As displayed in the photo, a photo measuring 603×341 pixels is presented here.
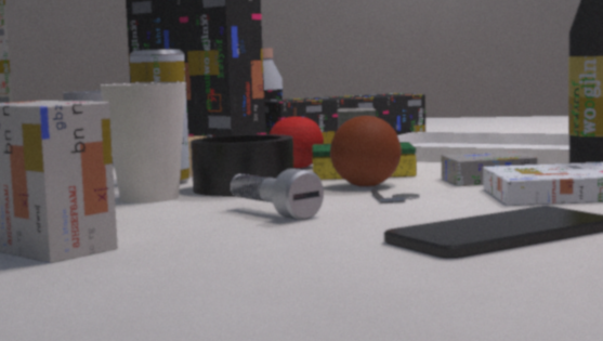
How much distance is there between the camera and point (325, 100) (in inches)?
46.92

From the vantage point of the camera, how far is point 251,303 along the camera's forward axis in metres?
0.478

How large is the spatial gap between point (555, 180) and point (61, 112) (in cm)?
38.6

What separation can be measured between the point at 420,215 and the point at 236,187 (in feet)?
0.507

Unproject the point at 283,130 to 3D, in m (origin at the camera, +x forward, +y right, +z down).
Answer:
(1.018, -0.020, -0.043)

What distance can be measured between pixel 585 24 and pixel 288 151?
303 mm

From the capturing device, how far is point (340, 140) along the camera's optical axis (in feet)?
2.807

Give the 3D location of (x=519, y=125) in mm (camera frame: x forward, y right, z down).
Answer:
(1529, 358, -75)

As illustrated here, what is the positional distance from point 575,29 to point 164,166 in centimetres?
40.5

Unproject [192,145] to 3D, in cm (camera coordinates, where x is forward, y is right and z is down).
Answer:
(87.2, -10.1, -2.3)

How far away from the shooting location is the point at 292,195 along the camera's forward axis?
701 mm

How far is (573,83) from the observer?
88.7cm

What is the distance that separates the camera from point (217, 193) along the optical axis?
0.851 m

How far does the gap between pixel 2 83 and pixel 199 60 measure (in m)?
0.385

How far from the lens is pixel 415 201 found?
78.1cm

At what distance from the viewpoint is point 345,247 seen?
60.7cm

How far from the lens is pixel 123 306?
1.579 feet
